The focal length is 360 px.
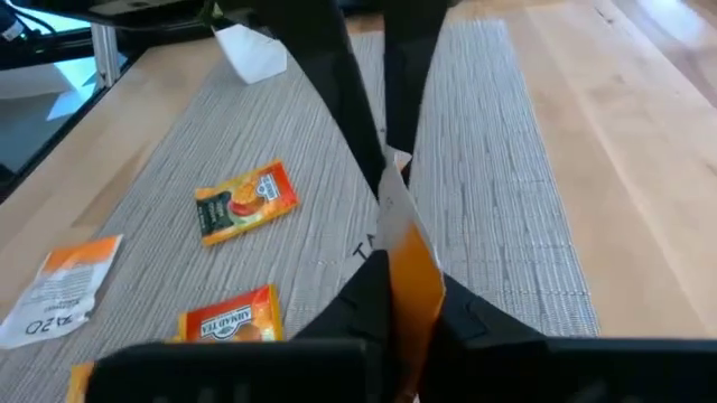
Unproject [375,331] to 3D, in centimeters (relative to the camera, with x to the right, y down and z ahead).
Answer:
(0.2, 2.2, 6.2)

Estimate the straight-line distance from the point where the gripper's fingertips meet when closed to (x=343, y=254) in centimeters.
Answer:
13.9

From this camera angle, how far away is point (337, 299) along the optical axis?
7.4 cm

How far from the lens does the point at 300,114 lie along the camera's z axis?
1.196 ft

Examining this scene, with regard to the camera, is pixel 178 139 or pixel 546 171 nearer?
pixel 546 171

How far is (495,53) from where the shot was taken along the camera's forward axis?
38.2 cm

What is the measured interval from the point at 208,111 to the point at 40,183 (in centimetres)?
17.6

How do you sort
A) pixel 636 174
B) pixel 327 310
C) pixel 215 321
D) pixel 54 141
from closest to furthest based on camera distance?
pixel 327 310 < pixel 215 321 < pixel 636 174 < pixel 54 141

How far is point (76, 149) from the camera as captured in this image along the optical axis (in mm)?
393

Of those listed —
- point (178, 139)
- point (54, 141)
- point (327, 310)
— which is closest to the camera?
point (327, 310)

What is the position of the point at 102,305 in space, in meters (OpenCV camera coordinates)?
(-0.182, 0.070, 0.250)

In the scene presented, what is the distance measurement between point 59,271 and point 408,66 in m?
0.31

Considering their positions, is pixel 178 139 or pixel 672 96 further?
pixel 178 139

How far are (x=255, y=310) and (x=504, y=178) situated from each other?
19.4 centimetres

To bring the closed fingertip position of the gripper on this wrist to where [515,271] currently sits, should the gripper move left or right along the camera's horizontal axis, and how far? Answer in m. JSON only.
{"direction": "right", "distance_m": 0.079}

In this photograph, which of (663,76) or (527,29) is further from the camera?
(527,29)

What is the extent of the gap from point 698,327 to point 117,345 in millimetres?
327

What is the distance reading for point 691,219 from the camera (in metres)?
0.22

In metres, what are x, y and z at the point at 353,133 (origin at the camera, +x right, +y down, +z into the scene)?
(-0.004, -0.023, 0.122)

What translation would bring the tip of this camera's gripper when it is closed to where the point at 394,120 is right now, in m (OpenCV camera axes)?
(-0.001, -0.046, 0.010)

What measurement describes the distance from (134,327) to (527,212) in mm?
268

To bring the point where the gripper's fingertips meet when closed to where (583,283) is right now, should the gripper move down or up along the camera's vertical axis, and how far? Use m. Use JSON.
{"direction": "down", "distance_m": 0.027}

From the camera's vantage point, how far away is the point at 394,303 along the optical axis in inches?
3.44

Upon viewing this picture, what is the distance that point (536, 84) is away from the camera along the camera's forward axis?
0.34 m

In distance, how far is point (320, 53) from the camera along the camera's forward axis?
0.362 ft

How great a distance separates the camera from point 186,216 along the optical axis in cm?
29.4

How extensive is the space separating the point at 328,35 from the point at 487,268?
0.17m
